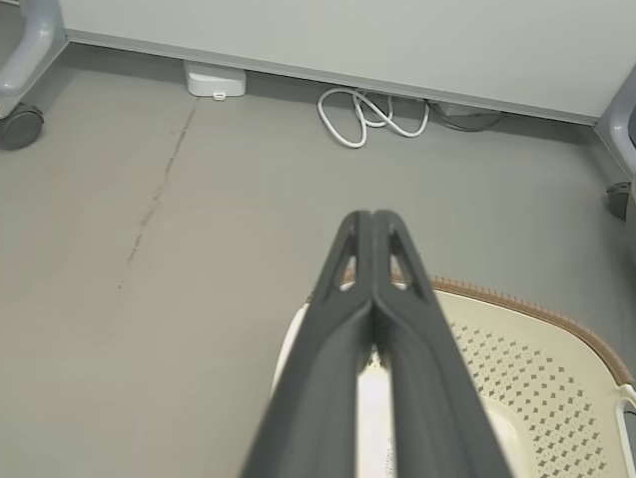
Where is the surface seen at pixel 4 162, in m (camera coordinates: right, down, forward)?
(-0.399, -0.100, 0.667)

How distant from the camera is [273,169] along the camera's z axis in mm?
728

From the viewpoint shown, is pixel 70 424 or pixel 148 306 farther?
pixel 148 306

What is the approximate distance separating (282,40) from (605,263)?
1.986 ft

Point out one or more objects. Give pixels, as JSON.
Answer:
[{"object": "coiled white cable", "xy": [366, 119]}]

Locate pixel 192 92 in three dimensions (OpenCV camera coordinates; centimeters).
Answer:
(-20.5, -24.2, 81.4)

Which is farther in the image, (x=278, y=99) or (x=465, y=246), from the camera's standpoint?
(x=278, y=99)

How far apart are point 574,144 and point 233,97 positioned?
25.71 inches

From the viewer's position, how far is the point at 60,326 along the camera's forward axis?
1.768 ft

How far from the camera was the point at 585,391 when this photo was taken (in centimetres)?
43.0

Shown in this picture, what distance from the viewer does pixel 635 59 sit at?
729 mm

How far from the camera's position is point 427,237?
68.0cm

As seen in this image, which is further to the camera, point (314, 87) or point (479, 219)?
point (314, 87)

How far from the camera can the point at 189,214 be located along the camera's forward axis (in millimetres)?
652

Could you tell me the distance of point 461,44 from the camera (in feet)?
2.39

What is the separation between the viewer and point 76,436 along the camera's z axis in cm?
47.7

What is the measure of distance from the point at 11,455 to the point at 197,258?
0.820 ft

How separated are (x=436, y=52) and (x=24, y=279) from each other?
2.064 ft
